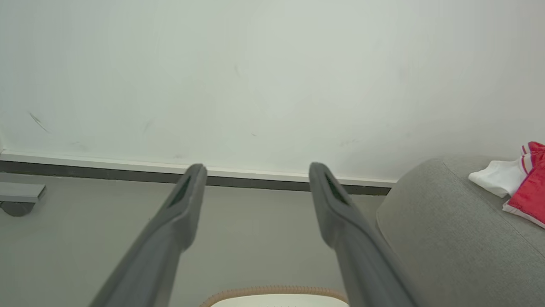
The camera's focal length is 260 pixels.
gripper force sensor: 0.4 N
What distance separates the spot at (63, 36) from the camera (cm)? ~49.0 centimetres
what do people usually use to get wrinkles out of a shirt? an iron or a steamer
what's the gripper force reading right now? the gripper force sensor reads 0.4 N.
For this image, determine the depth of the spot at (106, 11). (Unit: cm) ~48.3 centimetres
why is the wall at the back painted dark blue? it isn't, the wall is white
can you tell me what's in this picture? two gripper fingers reach out over a plain grey floor towards a pale wall, with a padded grey piece of furniture on the right and something light with a tan rim at the bottom.
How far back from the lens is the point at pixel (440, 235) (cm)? ~51.1 centimetres
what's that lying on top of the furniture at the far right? it looks like some crumpled cloth.
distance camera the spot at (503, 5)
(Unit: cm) ~63.7 centimetres
